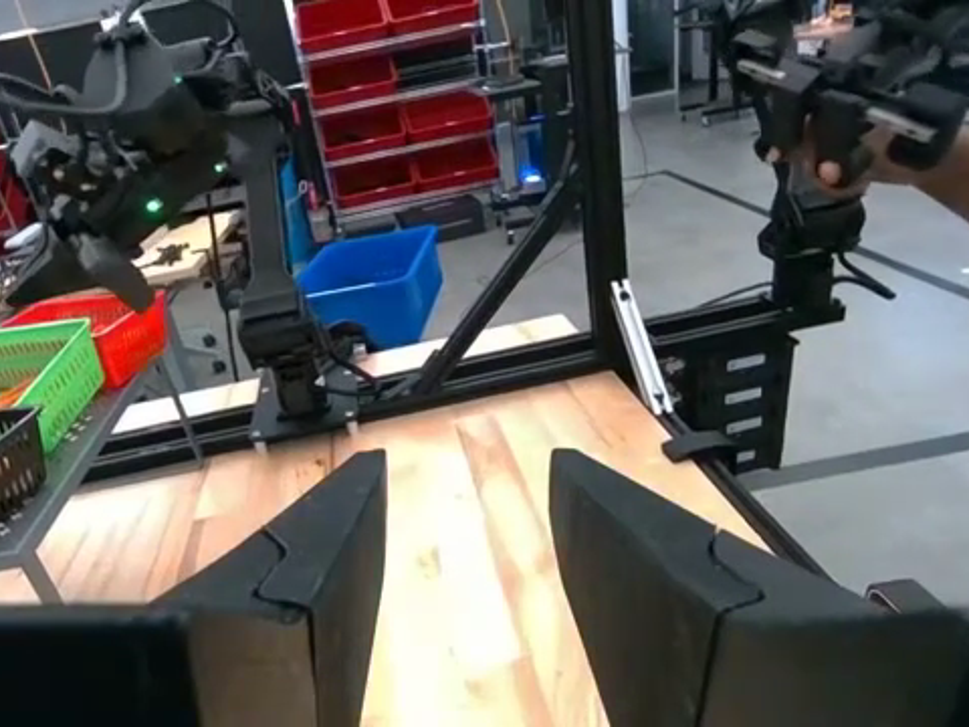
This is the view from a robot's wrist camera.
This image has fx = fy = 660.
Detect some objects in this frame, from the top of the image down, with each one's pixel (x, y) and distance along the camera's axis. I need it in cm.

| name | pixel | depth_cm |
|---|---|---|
| red storage bin | [336, 83] | 420.5 |
| red storage bin | [455, 114] | 433.2 |
| red storage bin | [346, 136] | 431.9 |
| red storage bin | [469, 162] | 443.8 |
| red storage bin | [380, 180] | 441.7 |
| blue plastic bin | [388, 285] | 184.7 |

